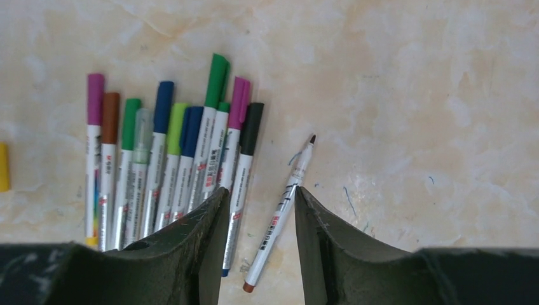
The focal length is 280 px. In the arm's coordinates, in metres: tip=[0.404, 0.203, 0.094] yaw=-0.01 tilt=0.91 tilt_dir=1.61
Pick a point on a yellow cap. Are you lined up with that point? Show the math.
Yellow cap: pixel (4, 164)
Spot straight below the gripper: (270, 182)
Error right in the picture ≈ -0.227 m
Error up in the picture ≈ 0.014 m
Picture right, in the arm's axes = (cos(yaw), sin(yaw)) = (cos(-0.01), sin(-0.01)) = (1.000, -0.010)
Picture up, in the arm's axes = (-sin(yaw), cos(yaw)) = (0.010, 1.000)
Move = error right × picture right + error up × picture up = -0.227 × (1.000, -0.010) + 0.014 × (0.010, 1.000) = (-0.227, 0.016) m
Target = tip + move = (0.404, 0.203) + (-0.227, 0.016) = (0.177, 0.219) m
Length of the move = √((-0.227)² + 0.016²) = 0.228 m
Lined up (within 0.02 m)? 0.228 ≥ 0.02, so no
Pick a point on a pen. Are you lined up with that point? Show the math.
Pen: pixel (250, 133)
Spot straight below the gripper: (270, 182)
Error right in the picture ≈ -0.015 m
Error up in the picture ≈ 0.040 m
Picture right, in the arm's axes = (cos(yaw), sin(yaw)) = (cos(-0.01), sin(-0.01)) = (1.000, -0.010)
Picture up, in the arm's axes = (-sin(yaw), cos(yaw)) = (0.010, 1.000)
Move = error right × picture right + error up × picture up = -0.015 × (1.000, -0.010) + 0.040 × (0.010, 1.000) = (-0.015, 0.040) m
Target = tip + move = (0.404, 0.203) + (-0.015, 0.040) = (0.389, 0.243) m
Length of the move = √((-0.015)² + 0.040²) = 0.043 m
Lined up (within 0.02 m)? 0.043 ≥ 0.02, so no
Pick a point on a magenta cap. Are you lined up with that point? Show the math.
Magenta cap: pixel (96, 77)
Spot straight below the gripper: (270, 182)
Error right in the picture ≈ -0.141 m
Error up in the picture ≈ 0.085 m
Picture right, in the arm's axes = (cos(yaw), sin(yaw)) = (cos(-0.01), sin(-0.01)) = (1.000, -0.010)
Picture up, in the arm's axes = (-sin(yaw), cos(yaw)) = (0.010, 1.000)
Move = error right × picture right + error up × picture up = -0.141 × (1.000, -0.010) + 0.085 × (0.010, 1.000) = (-0.140, 0.086) m
Target = tip + move = (0.404, 0.203) + (-0.140, 0.086) = (0.264, 0.289) m
Length of the move = √((-0.140)² + 0.086²) = 0.164 m
Lined up (within 0.02 m)? 0.164 ≥ 0.02, so no
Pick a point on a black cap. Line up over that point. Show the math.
Black cap: pixel (255, 109)
Spot straight below the gripper: (270, 182)
Error right in the picture ≈ -0.012 m
Error up in the picture ≈ 0.058 m
Picture right, in the arm's axes = (cos(yaw), sin(yaw)) = (cos(-0.01), sin(-0.01)) = (1.000, -0.010)
Picture up, in the arm's axes = (-sin(yaw), cos(yaw)) = (0.010, 1.000)
Move = error right × picture right + error up × picture up = -0.012 × (1.000, -0.010) + 0.058 × (0.010, 1.000) = (-0.011, 0.058) m
Target = tip + move = (0.404, 0.203) + (-0.011, 0.058) = (0.393, 0.261) m
Length of the move = √((-0.011)² + 0.058²) = 0.059 m
Lined up before the move (within 0.02 m)? 0.059 ≥ 0.02, so no
